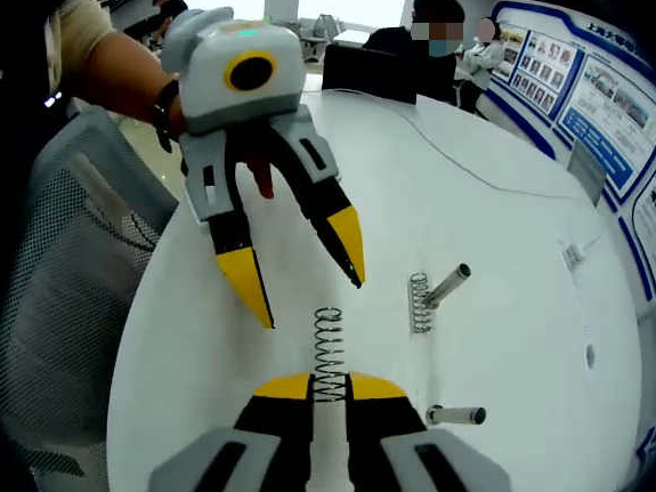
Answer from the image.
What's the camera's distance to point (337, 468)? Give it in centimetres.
11.4 cm or so.
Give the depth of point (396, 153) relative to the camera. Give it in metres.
Depth: 0.328 m.
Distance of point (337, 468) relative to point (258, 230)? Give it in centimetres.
Approximately 21.4 cm.
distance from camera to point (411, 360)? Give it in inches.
Estimated at 6.6 in.
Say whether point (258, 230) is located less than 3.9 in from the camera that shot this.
No
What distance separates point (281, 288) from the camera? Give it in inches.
7.5 in.
